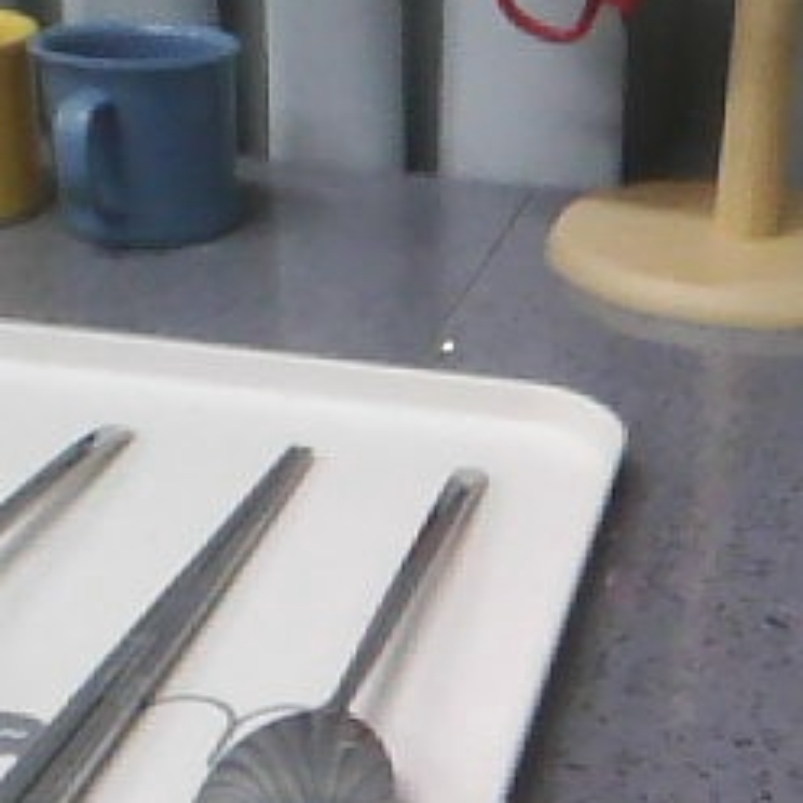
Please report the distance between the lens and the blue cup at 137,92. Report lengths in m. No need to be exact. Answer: around 0.57 m
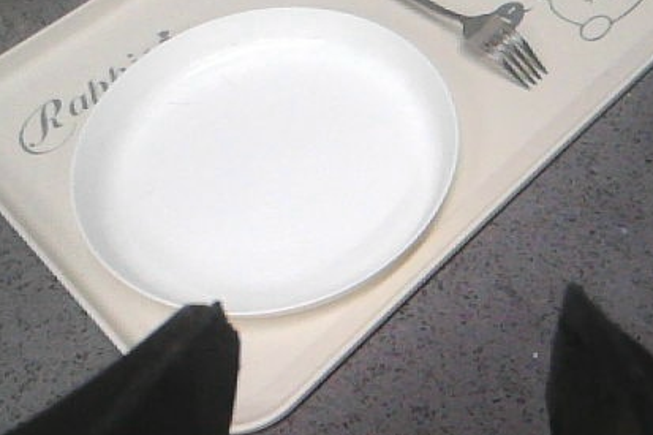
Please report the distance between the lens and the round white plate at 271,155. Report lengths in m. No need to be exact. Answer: around 0.39 m
